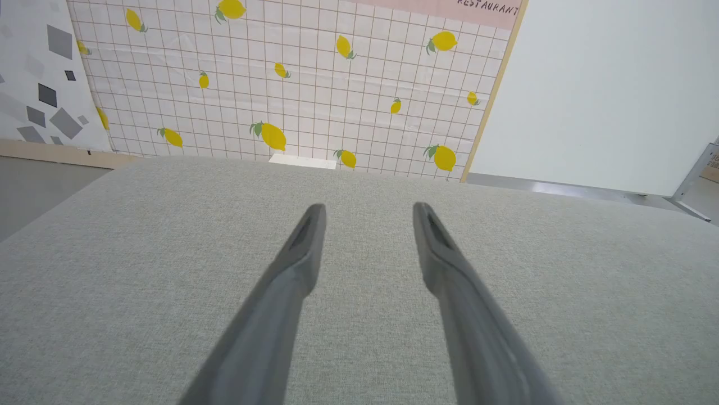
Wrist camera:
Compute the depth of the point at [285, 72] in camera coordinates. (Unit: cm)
81.4 cm
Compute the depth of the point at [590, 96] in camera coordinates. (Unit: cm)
101.3 cm
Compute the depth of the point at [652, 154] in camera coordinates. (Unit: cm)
113.6 cm
